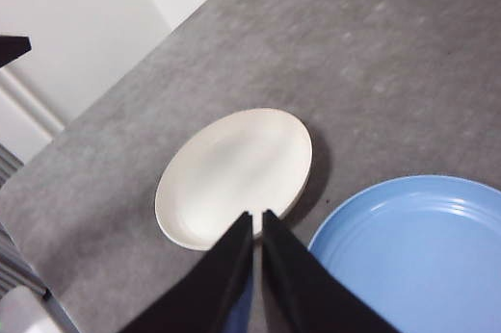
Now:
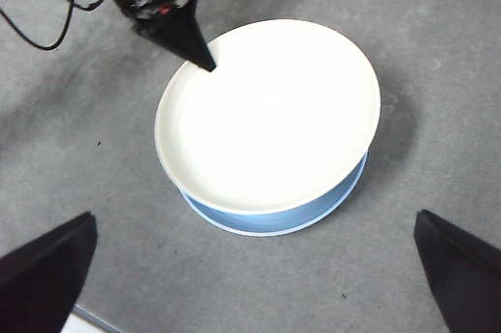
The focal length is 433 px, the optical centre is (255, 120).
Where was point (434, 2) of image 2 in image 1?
out of view
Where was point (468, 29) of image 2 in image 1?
out of view
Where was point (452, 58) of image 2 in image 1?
out of view
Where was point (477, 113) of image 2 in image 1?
out of view
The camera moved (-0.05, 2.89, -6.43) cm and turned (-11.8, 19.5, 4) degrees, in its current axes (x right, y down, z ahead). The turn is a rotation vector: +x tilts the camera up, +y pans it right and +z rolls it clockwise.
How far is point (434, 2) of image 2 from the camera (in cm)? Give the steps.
Match in image 1: out of view, so can't triangulate
Depth by eye ≈ 51.2 cm
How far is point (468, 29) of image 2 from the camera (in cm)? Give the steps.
Match in image 1: out of view, so can't triangulate
Depth by eye ≈ 48.3 cm
